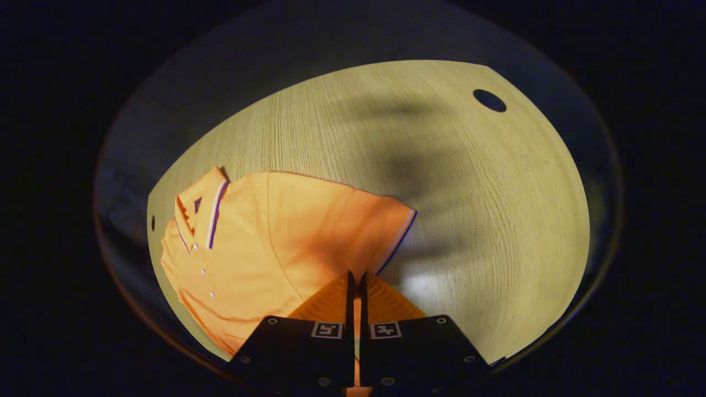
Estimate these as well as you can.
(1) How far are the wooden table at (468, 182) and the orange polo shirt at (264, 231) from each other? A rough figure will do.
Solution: 20 cm
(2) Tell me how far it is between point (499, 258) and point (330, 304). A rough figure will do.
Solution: 15 cm
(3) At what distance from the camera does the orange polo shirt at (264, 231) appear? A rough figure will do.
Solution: 15 cm
